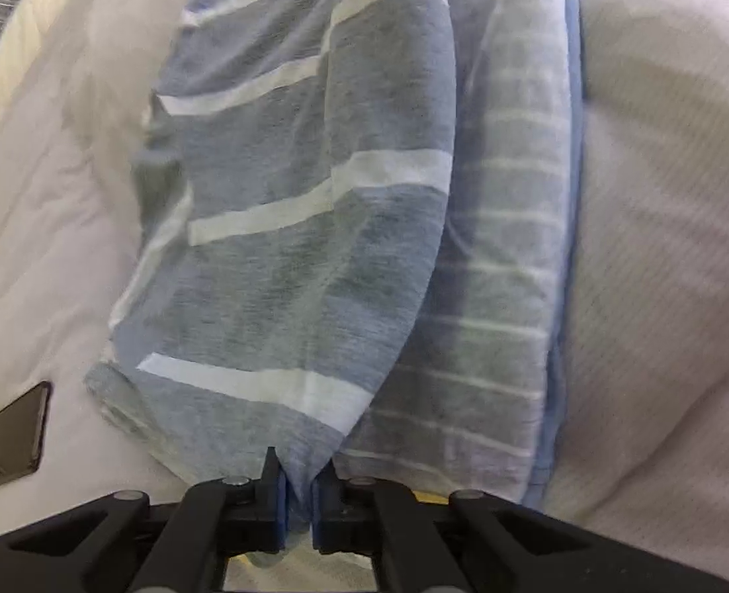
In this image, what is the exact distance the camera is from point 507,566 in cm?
6.7

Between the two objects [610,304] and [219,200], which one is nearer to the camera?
[610,304]

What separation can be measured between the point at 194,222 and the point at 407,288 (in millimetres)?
139

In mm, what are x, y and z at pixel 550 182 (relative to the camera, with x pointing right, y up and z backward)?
(61, 38, -151)

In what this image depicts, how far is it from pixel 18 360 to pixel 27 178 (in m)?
0.279

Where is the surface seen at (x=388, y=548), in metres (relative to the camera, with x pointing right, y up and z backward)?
(0.005, -0.042, -0.075)

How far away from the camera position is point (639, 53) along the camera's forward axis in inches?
5.77

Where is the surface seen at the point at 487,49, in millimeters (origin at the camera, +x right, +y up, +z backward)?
(47, 92, -165)

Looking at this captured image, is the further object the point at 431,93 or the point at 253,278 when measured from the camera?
the point at 253,278

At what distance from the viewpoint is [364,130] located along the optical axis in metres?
0.163

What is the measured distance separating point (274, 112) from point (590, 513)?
206 mm

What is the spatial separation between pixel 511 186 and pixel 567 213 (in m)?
0.021

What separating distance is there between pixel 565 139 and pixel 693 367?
3.25 inches

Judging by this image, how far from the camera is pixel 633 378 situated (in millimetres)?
135

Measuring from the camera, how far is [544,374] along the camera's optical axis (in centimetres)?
14.3

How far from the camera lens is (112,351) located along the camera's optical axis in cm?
27.3

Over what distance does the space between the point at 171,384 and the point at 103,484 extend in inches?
4.51

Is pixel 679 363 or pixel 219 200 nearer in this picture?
pixel 679 363

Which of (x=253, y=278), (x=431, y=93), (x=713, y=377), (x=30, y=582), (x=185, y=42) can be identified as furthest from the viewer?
(x=185, y=42)

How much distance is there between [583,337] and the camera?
0.478 feet

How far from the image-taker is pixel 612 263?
14.3 centimetres

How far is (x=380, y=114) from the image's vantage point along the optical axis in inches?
6.37

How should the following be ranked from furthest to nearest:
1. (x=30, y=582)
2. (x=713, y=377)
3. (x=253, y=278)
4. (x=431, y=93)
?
(x=253, y=278) > (x=431, y=93) > (x=713, y=377) > (x=30, y=582)
